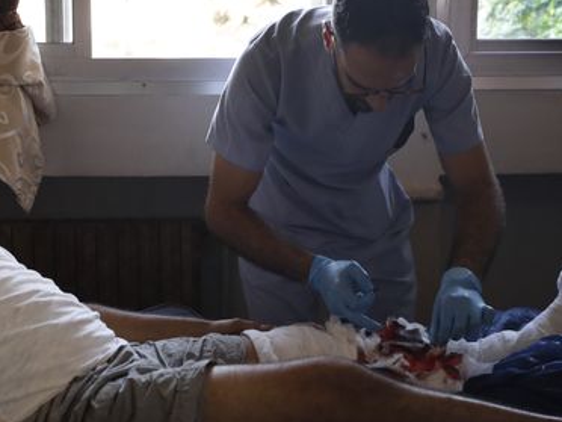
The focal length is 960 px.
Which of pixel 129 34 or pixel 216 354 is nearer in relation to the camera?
pixel 216 354

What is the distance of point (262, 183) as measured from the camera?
2.25 metres

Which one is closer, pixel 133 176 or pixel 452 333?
pixel 452 333

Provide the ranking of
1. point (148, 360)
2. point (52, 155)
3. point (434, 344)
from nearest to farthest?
point (148, 360) → point (434, 344) → point (52, 155)

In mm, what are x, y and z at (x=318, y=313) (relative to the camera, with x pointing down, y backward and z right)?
(234, -2200, 83)

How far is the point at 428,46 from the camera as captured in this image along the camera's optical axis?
206 centimetres

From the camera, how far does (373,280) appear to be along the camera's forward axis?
2.25m

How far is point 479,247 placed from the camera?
2096 millimetres

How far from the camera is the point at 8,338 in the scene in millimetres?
1431

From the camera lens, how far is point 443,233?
2.76 metres

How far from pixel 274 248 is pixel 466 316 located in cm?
41

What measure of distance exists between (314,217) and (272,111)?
0.27 meters

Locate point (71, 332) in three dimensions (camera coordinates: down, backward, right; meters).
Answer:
(0.19, -1.51, -0.33)

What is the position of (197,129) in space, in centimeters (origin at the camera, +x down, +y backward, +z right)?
(-22, -259, -23)

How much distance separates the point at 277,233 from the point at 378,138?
0.31 metres

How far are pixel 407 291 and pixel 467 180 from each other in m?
0.31

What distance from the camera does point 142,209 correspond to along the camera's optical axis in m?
2.79

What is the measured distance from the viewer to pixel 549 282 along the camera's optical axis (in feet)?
9.79

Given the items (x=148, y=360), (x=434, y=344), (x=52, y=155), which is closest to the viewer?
(x=148, y=360)

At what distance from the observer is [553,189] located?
116 inches

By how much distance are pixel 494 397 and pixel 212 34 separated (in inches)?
56.6

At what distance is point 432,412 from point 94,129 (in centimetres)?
142

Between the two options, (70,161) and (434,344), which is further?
(70,161)
